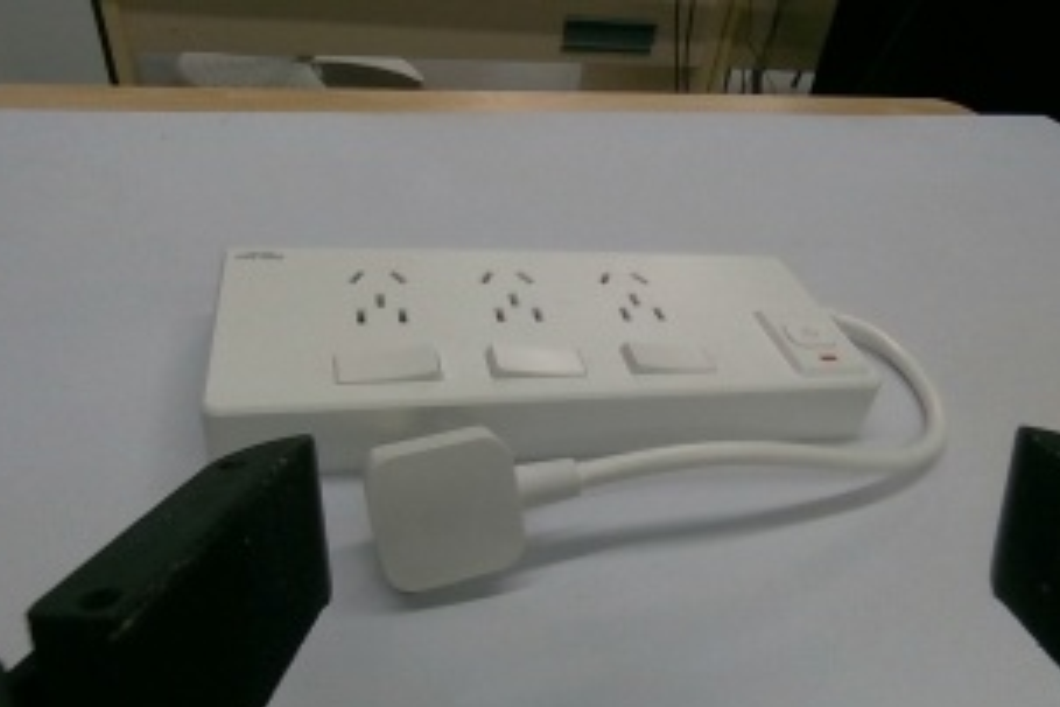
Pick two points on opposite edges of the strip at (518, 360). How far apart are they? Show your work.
Real size ≈ 20.6 cm
Edges: (211, 360), (858, 360)
Size in the image = 858 − 211 = 647 px
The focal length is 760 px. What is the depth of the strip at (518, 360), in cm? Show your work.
Depth = focal length × real size ÷ size in the image = 760 × 20.6 ÷ 647 = 24.2 cm
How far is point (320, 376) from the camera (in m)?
0.213
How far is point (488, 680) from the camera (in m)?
0.179
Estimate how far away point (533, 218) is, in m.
0.360
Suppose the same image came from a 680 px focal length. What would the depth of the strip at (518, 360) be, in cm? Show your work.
Depth = focal length × real size ÷ size in the image = 680 × 20.6 ÷ 647 = 21.7 cm
